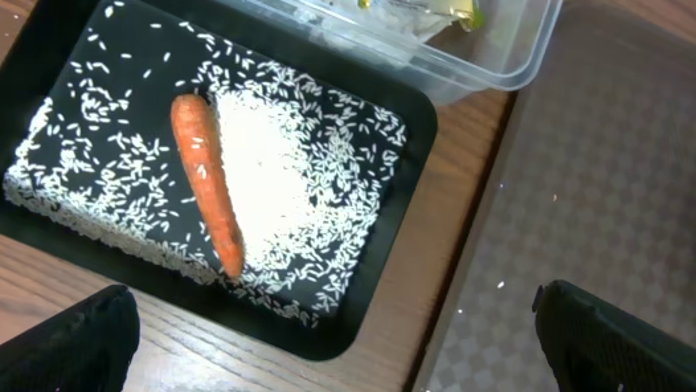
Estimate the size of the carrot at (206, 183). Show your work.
Actual span ≈ 12.5 cm
Edges: (186, 94), (228, 274)
Apparent span = √((228 − 186)² + (274 − 94)²) = 185 px
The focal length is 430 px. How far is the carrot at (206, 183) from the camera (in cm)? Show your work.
Depth = focal length × actual span ÷ apparent span = 430 × 12.5 ÷ 185 = 29.1 cm
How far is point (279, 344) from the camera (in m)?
0.269
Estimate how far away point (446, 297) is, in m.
0.314
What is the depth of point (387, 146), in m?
0.323
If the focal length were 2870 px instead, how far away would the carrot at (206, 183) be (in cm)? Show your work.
Depth = focal length × actual span ÷ apparent span = 2870 × 12.5 ÷ 185 = 193.9 cm
